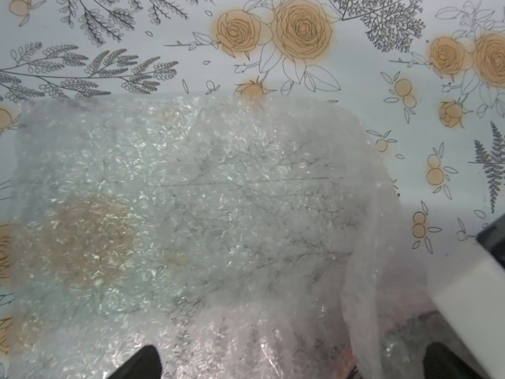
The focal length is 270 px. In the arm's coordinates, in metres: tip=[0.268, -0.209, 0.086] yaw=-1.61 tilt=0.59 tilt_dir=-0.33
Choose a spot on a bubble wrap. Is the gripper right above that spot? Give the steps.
Bubble wrap: at (191, 220)
Where the gripper would land: (267, 304)
Error right in the image ≈ -0.044 m
Error up in the image ≈ 0.046 m
Image right, in the arm's axes = (cos(yaw), sin(yaw)) = (cos(-1.61), sin(-1.61)) = (-0.039, -0.999)
Image up, in the arm's axes = (-sin(yaw), cos(yaw)) = (0.999, -0.039)
Move = error right × image right + error up × image up = -0.044 × (-0.039, -0.999) + 0.046 × (0.999, -0.039) = (0.048, 0.042) m
Target = tip + move = (0.268, -0.209) + (0.048, 0.042) = (0.316, -0.167) m
Length of the move = √(0.048² + 0.042²) = 0.064 m
Lined up (within 0.02 m)? 0.064 ≥ 0.02, so no
